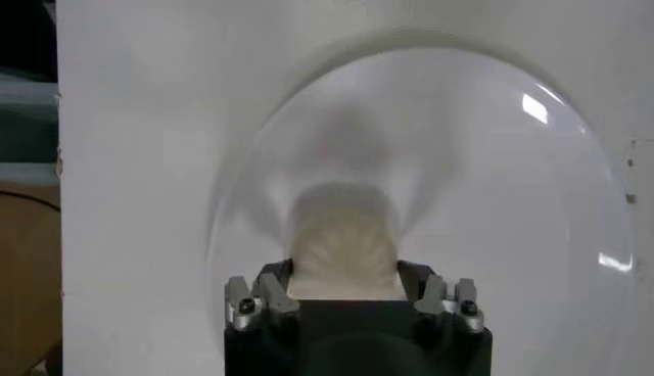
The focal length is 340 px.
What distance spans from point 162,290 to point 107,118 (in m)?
0.130

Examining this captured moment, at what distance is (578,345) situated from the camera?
0.273 m

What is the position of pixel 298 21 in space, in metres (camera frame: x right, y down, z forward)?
(-0.024, -0.124, 0.246)

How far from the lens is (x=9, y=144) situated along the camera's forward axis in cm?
68.3

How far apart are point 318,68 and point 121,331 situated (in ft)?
0.794

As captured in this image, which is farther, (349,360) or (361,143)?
(361,143)

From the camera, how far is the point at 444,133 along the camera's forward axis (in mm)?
254

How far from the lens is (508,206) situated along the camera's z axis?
26.5 centimetres

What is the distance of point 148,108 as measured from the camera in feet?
0.783

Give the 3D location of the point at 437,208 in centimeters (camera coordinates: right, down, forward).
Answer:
(8.3, 1.5, 26.0)

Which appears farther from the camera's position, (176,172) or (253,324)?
(176,172)

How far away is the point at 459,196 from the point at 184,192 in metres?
0.208

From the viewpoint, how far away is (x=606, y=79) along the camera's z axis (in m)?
0.274

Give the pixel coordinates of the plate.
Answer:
(460,154)

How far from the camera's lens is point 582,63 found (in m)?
0.271

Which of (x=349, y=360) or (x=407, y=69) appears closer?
(x=349, y=360)

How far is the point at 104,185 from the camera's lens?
0.781 ft

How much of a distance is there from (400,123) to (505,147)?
8.6 centimetres
